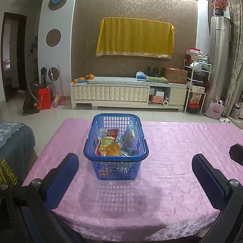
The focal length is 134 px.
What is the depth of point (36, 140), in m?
1.057
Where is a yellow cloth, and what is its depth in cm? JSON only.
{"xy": [135, 37], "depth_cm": 165.8}
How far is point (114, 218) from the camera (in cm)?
25.9
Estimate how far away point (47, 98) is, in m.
1.629
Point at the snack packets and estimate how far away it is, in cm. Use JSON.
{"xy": [110, 145], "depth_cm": 45.6}
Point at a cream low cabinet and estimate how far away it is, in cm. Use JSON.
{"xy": [128, 92], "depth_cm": 173.7}
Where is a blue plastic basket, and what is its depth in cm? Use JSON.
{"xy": [116, 160], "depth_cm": 30.3}
